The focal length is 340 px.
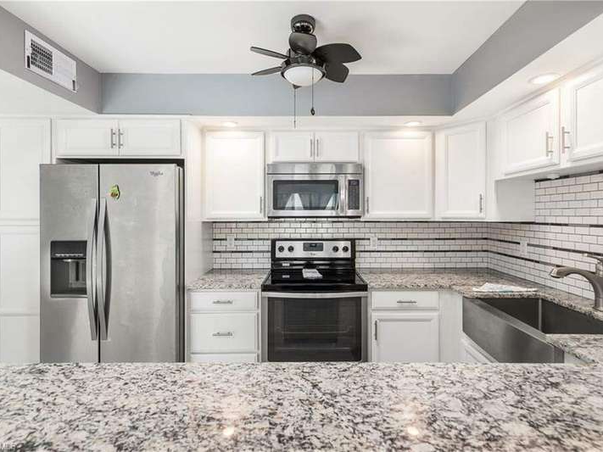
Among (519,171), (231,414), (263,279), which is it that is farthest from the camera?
(263,279)

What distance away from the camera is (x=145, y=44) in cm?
207

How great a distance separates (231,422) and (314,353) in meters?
1.85

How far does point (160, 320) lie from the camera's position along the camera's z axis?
7.60 feet

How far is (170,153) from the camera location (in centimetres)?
248

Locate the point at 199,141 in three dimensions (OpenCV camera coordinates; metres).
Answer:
(-0.81, -0.68, 2.73)

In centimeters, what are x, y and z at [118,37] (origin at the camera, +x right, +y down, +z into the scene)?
(-106, -109, 199)

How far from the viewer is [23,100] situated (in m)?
2.14

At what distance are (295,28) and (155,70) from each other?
1229mm

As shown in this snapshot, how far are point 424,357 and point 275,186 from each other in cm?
171

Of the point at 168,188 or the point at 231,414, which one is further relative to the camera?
the point at 168,188

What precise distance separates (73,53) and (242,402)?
2.46 meters

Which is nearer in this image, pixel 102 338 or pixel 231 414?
pixel 231 414

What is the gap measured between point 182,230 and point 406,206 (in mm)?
1745

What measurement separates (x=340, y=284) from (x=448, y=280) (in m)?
0.86

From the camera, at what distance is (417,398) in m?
0.75

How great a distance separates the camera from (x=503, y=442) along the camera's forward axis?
60 cm

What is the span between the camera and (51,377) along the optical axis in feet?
2.89

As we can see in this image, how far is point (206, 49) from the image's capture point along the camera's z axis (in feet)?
6.97

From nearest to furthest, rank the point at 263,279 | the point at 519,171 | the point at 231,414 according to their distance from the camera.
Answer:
the point at 231,414, the point at 519,171, the point at 263,279

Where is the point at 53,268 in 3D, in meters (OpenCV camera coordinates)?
(-1.66, 0.28, 2.30)

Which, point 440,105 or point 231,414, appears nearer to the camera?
point 231,414

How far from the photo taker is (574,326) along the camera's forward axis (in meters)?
1.83
